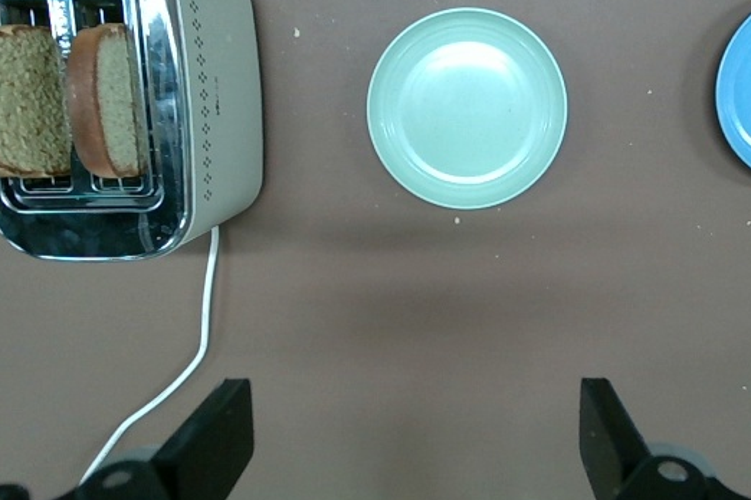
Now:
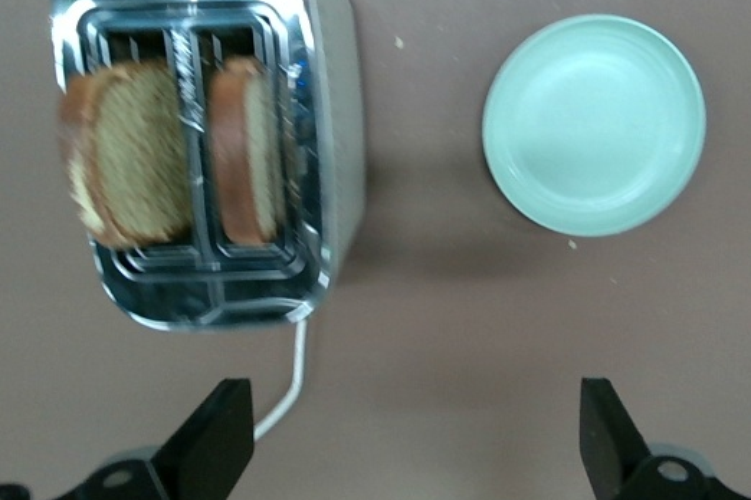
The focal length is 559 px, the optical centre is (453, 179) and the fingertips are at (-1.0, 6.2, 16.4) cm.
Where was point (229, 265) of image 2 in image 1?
[98, 199]
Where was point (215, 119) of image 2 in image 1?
[71, 64]
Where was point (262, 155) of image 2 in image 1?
[123, 103]
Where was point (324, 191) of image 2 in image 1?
[182, 139]
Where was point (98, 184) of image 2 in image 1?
out of view
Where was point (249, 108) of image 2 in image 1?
[105, 59]
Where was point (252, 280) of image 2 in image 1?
[117, 213]
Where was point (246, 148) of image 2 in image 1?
[98, 91]
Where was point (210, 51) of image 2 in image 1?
[96, 20]
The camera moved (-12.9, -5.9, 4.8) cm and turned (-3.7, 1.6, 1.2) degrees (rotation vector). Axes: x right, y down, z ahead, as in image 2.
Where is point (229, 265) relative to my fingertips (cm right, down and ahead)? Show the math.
In image 1: (98, 199)
Lens distortion: small
Corrected for the turn = (98, 199) rotated by (3.7, -1.6, -1.2) degrees = (76, 171)
Parallax in x = 76 − 229 = -153 px
Pixels from centre = 76 − 453 = -377 px
Depth = (focal length × move right − pixels from centre × move ahead) / parallax = (559 × (-12.9) − (-377) × 4.8) / (-153) = (-7211.1 − (-1809.6)) / (-153) = -5401.5 / (-153) = 35.3 cm
Right of the camera = (x − centre x) × depth / focal length = (229 − 453) × 35.3 / 559 = -14.1 cm
Down from the camera = (y − centre y) × depth / focal length = (265 − 179) × 35.3 / 559 = 5.4 cm
Offset = (right, down, depth) − fingertips = (-14.1, 5.4, 35.3) − (-1.0, 6.2, 16.4) = (-13.1, -0.8, 18.9) cm
Between the fingers? no
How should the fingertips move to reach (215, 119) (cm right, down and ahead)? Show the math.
In image 1: (71, 64)
Lens distortion: small
Corrected for the turn = (71, 64) rotated by (3.7, -1.6, -1.2) degrees = (39, 32)
Parallax in x = 39 − 215 = -176 px
Pixels from centre = 39 − 453 = -414 px
Depth = (focal length × move right − pixels from centre × move ahead) / parallax = (559 × (-12.9) − (-414) × 4.8) / (-176) = (-7211.1 − (-1987.2)) / (-176) = -5223.9 / (-176) = 29.7 cm
Right of the camera ≈ -12.8 cm
Down from the camera ≈ -3.2 cm
Offset = (right, down, depth) − fingertips = (-12.8, -3.2, 29.7) − (-1.0, 6.2, 16.4) = (-11.8, -9.4, 13.3) cm
Between the fingers? no
